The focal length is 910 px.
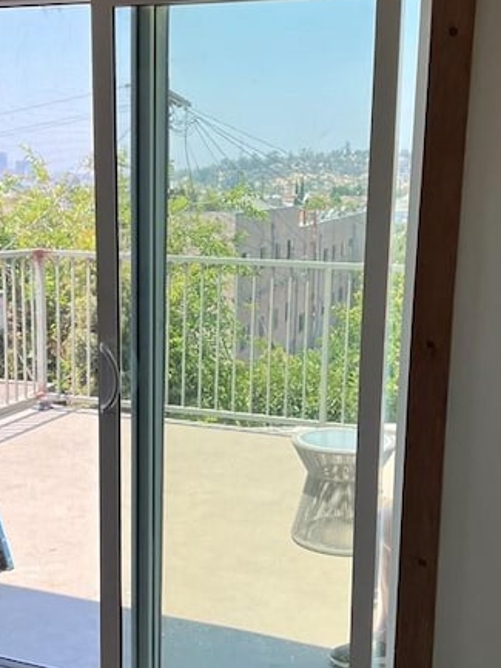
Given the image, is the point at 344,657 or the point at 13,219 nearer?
the point at 344,657

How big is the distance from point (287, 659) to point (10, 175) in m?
2.01

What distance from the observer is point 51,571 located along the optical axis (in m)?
3.50

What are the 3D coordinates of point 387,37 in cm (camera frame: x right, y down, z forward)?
(31, -68, 214)

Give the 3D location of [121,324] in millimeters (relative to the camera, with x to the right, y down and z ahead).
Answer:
(-352, -24, 2443)

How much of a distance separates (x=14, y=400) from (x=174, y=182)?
2833 mm

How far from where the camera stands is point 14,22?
2893 mm

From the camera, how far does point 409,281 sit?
7.33 ft

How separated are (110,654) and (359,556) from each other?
799mm

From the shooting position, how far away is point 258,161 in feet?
7.59

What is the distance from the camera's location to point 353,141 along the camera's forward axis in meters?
2.24

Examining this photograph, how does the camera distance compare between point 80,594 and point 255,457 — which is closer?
point 255,457

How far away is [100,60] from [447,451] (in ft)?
4.31

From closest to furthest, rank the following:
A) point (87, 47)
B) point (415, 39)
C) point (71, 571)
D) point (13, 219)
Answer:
point (415, 39), point (87, 47), point (71, 571), point (13, 219)

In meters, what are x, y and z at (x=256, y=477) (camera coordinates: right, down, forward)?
(0.02, 0.39, 2.46)

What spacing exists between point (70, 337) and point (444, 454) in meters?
3.02

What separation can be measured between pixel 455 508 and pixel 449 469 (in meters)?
0.09

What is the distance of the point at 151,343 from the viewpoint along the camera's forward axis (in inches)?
96.8

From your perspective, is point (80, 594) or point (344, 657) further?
point (80, 594)

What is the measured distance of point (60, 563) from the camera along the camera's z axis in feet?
11.7

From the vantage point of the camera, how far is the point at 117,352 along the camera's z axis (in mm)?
2445

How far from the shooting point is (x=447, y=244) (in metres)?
2.10

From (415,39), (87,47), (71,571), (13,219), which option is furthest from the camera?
(13,219)
